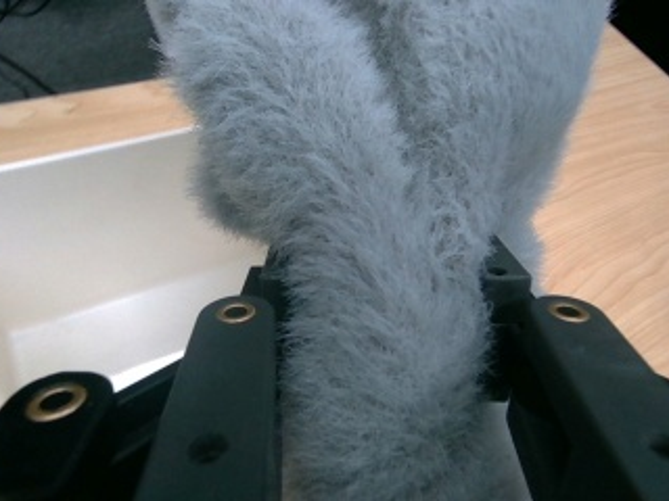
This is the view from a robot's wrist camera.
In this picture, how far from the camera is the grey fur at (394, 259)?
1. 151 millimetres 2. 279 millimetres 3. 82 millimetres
3.
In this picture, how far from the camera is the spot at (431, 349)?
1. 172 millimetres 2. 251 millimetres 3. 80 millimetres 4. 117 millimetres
3.
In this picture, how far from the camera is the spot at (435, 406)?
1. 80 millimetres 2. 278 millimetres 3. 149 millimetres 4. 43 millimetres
1.
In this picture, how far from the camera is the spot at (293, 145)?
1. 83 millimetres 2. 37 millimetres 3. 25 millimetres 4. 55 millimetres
1.
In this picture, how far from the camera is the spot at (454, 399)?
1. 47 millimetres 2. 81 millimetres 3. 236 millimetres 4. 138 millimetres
2.
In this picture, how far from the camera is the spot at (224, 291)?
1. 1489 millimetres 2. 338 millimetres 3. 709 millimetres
2.
